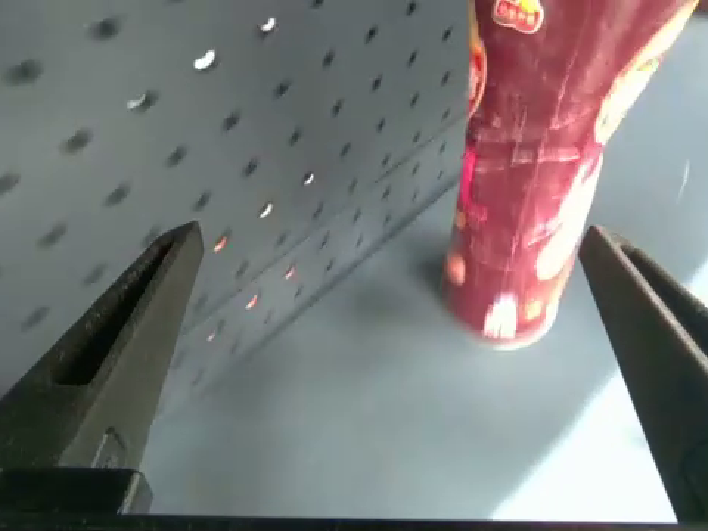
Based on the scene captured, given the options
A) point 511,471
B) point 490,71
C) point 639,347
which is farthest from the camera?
point 511,471

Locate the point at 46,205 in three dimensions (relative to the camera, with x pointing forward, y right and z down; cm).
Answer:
(15.6, -9.9, -1.9)

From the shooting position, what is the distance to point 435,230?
0.32 metres

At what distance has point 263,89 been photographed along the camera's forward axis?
0.616ft

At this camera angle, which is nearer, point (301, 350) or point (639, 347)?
point (639, 347)

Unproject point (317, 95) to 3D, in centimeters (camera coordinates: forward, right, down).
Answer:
(20.9, -1.5, -7.4)

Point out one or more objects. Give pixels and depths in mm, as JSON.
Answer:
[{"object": "back can", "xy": [545, 176], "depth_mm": 167}]

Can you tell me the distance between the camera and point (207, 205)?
201 millimetres

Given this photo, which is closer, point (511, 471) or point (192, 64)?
point (192, 64)

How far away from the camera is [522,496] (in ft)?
0.75

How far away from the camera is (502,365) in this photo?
267 mm

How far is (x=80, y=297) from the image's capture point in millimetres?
184

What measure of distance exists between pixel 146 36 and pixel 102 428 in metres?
0.12

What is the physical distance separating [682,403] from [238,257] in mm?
188

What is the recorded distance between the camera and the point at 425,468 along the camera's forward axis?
241 millimetres

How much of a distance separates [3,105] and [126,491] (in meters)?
0.12

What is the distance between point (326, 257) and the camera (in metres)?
0.28

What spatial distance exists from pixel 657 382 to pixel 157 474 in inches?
9.49
